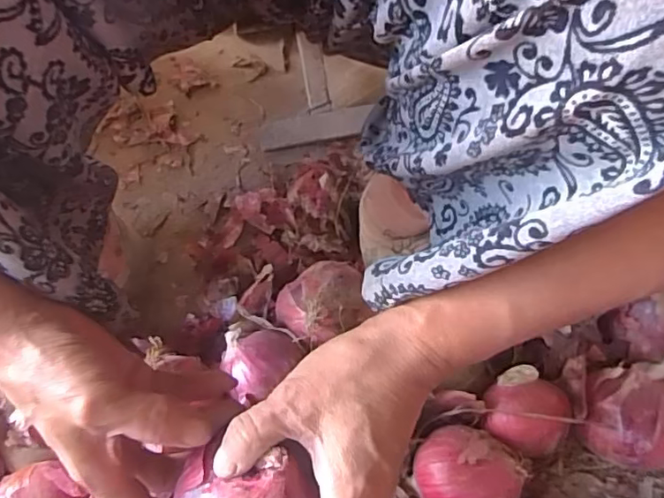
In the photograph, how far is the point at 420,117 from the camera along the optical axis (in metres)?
0.269

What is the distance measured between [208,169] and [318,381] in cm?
44.0

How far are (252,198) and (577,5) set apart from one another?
0.467 meters

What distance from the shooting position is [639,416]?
432mm

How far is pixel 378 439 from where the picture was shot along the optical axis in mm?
264

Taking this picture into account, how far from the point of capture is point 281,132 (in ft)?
2.145

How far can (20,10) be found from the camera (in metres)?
0.207

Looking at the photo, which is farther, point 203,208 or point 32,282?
point 203,208

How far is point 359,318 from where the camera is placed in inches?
18.53

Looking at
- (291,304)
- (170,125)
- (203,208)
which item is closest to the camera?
(291,304)

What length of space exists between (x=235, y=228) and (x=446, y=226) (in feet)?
0.993

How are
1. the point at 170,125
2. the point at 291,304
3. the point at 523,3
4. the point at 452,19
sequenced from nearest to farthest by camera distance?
1. the point at 523,3
2. the point at 452,19
3. the point at 291,304
4. the point at 170,125

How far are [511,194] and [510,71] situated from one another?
87 mm

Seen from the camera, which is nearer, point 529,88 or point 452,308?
point 529,88

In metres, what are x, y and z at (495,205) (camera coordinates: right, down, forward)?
(0.078, -0.020, 0.293)

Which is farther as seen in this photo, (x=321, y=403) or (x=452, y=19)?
(x=321, y=403)

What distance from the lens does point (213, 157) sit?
668 millimetres

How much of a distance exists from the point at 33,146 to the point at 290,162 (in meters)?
0.420

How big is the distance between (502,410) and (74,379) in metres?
0.331

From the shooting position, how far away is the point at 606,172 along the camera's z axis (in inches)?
8.07

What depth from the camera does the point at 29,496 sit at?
38.3 centimetres

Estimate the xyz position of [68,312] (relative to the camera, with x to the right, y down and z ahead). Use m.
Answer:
(-0.139, 0.033, 0.281)

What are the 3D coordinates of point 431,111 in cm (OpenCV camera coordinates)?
(4.0, -5.7, 25.3)
